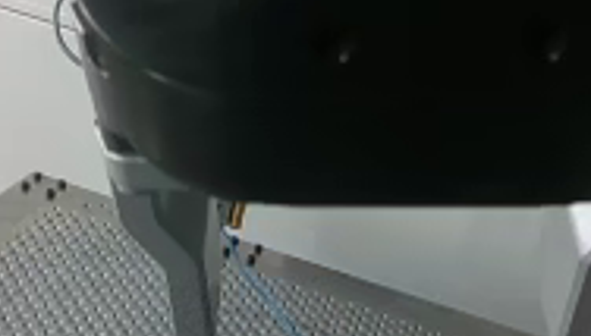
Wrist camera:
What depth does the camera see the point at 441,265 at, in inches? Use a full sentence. Seen from the camera, the point at 441,265 lies at a depth of 58.5 inches.
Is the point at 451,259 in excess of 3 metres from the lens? No.
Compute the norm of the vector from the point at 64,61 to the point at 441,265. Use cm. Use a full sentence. The actual distance between the point at 64,61 and the point at 441,265 is close to 68.2 centimetres.
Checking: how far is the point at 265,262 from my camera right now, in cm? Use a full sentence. From where the picture was taken, the point at 265,262 is about 105.8 centimetres away.
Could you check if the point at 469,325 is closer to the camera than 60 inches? Yes.
